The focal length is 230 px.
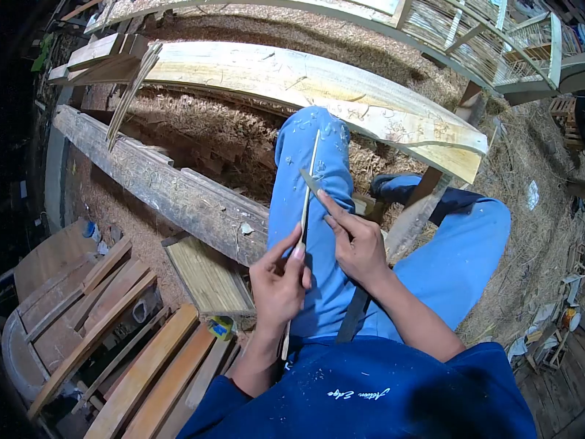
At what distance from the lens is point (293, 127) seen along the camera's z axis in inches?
13.23

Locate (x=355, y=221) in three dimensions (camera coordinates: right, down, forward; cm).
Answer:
(8.7, 0.2, 30.4)

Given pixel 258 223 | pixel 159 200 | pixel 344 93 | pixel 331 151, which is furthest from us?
pixel 159 200

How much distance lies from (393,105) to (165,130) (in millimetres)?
1078

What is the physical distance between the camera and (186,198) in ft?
1.717

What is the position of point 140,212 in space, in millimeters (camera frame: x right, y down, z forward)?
(-1068, -54, 1316)

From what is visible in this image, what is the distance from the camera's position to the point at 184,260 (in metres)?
0.889

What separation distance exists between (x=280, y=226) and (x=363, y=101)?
27.0 cm

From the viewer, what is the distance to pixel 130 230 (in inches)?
53.46

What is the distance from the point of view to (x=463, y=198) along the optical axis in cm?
44.7

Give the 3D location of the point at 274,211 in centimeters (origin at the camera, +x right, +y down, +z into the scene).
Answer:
(-2.8, -1.3, 35.7)

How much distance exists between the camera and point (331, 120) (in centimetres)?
32.9

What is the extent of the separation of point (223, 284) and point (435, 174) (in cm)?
83.5

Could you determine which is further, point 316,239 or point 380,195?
point 380,195

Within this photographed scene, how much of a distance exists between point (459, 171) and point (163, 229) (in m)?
1.485

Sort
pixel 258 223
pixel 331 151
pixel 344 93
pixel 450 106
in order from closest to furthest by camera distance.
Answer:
pixel 331 151 < pixel 344 93 < pixel 258 223 < pixel 450 106

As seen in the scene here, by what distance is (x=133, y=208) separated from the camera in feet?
4.427

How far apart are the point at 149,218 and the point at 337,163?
56.31 inches

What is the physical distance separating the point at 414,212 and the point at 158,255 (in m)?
1.462

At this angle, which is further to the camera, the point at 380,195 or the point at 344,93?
the point at 380,195

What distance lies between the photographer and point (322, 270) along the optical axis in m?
0.329

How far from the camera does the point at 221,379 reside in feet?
1.017

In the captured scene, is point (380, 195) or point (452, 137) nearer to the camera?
point (452, 137)
